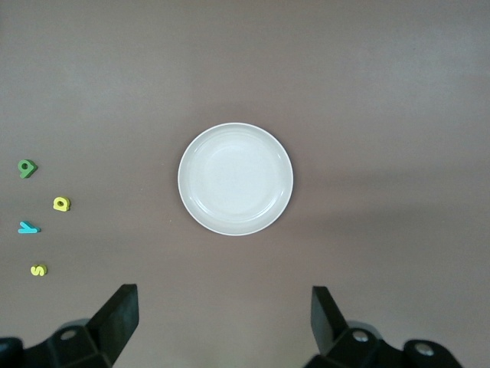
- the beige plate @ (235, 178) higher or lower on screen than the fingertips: higher
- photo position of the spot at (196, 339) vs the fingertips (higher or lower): lower
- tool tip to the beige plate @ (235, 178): 37.3 centimeters
